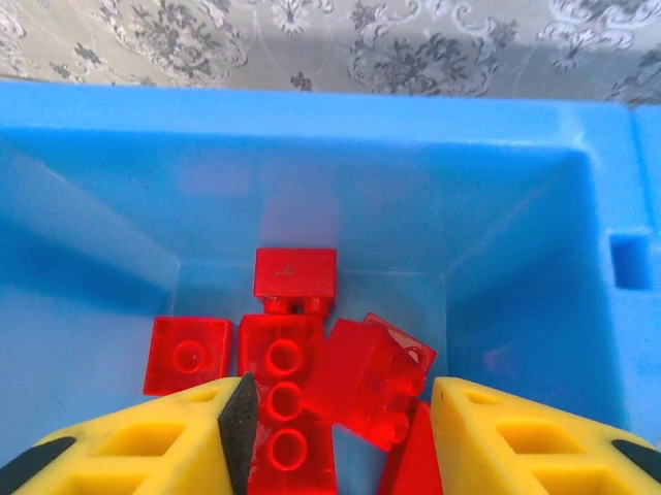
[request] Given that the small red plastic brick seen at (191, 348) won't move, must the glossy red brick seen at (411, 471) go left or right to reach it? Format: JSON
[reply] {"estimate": "left"}
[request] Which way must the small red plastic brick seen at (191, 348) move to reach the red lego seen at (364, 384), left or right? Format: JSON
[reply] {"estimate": "right"}
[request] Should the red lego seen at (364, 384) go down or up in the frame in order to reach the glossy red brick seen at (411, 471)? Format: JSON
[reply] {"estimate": "down"}
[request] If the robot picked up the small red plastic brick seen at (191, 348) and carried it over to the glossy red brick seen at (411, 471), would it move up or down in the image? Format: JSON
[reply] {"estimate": "down"}
